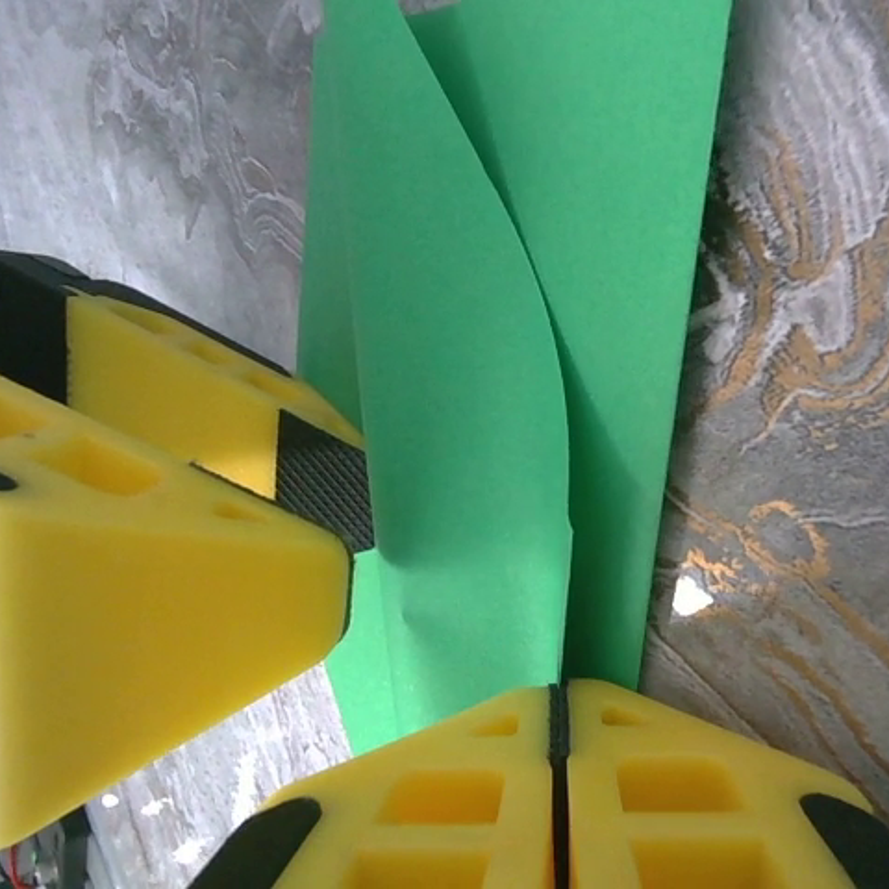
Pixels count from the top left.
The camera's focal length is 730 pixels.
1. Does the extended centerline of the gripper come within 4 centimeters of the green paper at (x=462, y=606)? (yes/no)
yes
